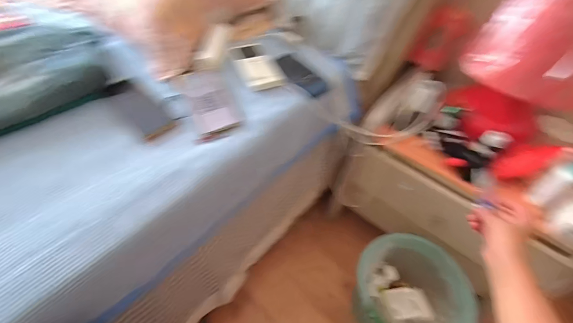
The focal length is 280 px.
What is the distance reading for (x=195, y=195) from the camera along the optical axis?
0.53 meters

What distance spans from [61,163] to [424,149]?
73.6 centimetres

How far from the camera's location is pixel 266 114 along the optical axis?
57.5cm

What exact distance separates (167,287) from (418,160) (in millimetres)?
582

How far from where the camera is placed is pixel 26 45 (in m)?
0.58

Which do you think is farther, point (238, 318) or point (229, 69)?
point (238, 318)

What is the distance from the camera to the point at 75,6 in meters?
0.75

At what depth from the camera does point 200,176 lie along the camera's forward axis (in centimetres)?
52.7

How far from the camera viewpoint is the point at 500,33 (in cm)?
54.8

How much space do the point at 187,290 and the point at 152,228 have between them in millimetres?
177

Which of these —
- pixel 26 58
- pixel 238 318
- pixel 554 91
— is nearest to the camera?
pixel 554 91

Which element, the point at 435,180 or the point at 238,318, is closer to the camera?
the point at 435,180

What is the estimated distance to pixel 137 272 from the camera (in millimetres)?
460

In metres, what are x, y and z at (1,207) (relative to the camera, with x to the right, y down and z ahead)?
(-0.409, 0.066, 0.403)

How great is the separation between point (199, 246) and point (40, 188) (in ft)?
0.91

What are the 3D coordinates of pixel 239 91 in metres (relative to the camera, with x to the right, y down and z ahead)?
(-0.096, -0.143, 0.572)

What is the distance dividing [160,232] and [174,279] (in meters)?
0.11

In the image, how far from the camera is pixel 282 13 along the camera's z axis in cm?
71.7

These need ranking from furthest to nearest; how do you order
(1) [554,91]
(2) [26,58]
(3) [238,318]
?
(3) [238,318]
(2) [26,58]
(1) [554,91]

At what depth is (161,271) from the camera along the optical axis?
501mm

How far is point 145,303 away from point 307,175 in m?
0.44

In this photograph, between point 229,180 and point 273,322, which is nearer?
point 229,180

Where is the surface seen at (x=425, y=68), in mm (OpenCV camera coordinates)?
(413, -275, 836)
